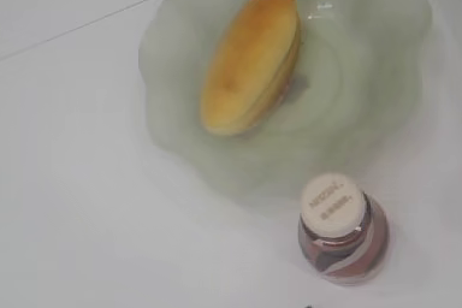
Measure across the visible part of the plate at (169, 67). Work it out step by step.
True size ≈ 21.0 cm
Edges: (140, 66), (420, 66)
Apparent size = 420 - 140 = 280 px
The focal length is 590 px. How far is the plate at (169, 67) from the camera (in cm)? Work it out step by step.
Depth = focal length * true size / apparent size = 590 * 21.0 / 280 = 44.2 cm
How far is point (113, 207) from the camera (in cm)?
51.8
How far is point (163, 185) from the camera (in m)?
0.508
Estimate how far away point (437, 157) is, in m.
0.444
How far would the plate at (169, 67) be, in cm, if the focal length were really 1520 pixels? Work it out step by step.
Depth = focal length * true size / apparent size = 1520 * 21.0 / 280 = 114.0 cm
